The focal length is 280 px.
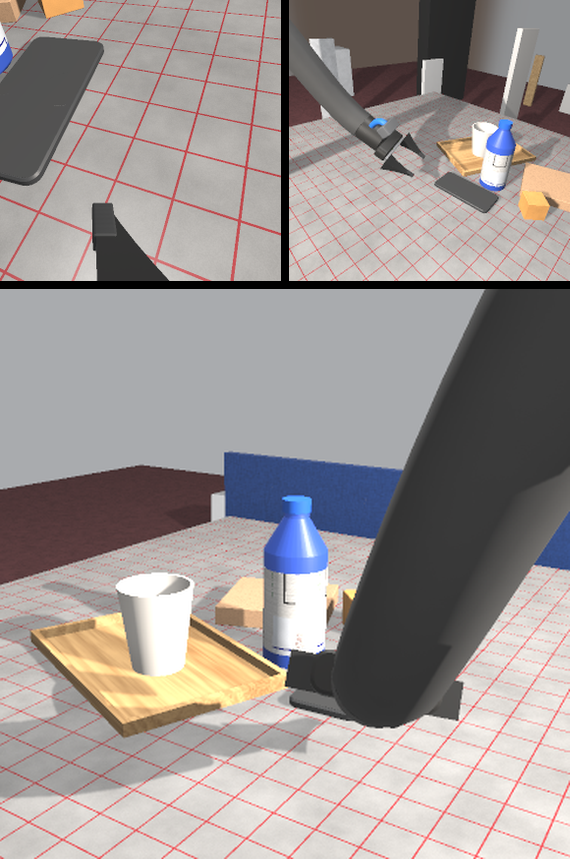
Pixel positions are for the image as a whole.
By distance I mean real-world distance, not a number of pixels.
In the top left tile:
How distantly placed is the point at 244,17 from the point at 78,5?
167mm

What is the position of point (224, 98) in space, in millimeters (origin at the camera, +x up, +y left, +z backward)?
(31, -59, -217)

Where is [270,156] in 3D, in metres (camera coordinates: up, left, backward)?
(-0.009, -0.076, -0.187)

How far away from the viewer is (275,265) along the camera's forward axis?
0.149 m

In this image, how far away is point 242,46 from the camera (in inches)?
10.04

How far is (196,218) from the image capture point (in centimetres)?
16.2

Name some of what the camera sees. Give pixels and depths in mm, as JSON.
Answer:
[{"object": "phone", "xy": [28, 111], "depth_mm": 197}]

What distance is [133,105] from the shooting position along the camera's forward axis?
212 millimetres

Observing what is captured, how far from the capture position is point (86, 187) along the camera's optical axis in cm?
17.0

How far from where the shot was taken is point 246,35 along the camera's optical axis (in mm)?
264

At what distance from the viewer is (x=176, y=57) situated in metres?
0.247

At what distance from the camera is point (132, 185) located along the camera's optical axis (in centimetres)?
17.2
